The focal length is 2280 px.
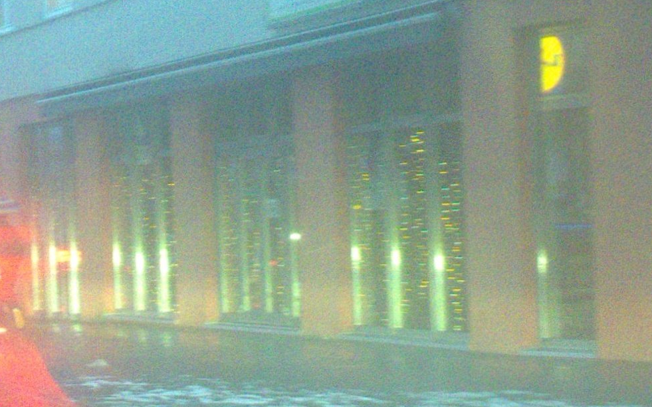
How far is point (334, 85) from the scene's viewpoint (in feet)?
80.3

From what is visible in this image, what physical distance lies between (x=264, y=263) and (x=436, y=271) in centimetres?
457

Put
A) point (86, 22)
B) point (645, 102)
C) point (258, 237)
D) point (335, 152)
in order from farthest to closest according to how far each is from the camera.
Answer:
1. point (86, 22)
2. point (258, 237)
3. point (335, 152)
4. point (645, 102)

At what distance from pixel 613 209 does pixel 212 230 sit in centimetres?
936

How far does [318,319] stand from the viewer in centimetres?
2533

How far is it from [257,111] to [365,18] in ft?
11.8

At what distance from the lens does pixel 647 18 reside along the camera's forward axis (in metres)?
19.0

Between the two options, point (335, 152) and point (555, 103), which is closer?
point (555, 103)

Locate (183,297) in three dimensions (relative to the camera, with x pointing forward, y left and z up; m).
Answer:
(29.60, 1.86, -1.22)

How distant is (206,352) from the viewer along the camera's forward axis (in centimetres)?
2829

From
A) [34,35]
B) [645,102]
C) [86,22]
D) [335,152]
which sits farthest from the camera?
[34,35]

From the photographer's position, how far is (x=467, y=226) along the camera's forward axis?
22191mm

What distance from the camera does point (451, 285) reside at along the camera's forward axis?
73.0ft

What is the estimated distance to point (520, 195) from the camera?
20601 millimetres

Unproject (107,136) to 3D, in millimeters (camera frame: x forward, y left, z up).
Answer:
(31679, 3046, 931)

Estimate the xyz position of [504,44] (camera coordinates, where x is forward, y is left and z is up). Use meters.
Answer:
(20.76, -1.61, 1.42)

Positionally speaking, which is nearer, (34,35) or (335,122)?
(335,122)

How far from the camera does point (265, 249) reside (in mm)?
26884

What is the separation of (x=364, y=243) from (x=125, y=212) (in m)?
7.99

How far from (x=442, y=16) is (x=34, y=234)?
34.0 ft

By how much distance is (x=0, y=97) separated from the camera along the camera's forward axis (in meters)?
36.8

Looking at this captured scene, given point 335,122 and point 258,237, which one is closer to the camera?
point 335,122

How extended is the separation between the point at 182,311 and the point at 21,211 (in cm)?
260
